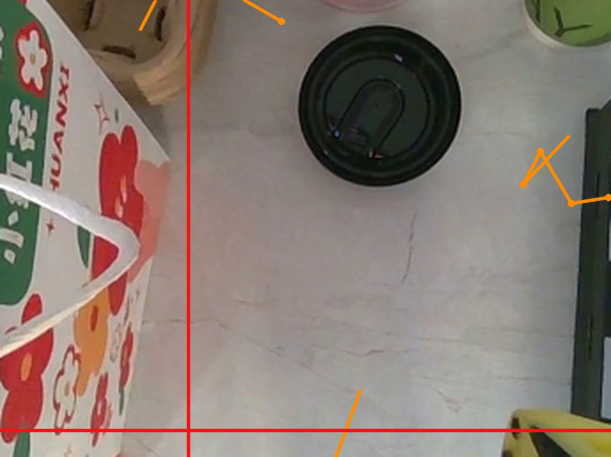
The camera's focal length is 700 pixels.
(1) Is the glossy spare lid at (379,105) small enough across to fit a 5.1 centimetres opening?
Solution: Nope.
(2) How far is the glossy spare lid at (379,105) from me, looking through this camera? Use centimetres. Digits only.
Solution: 40.7
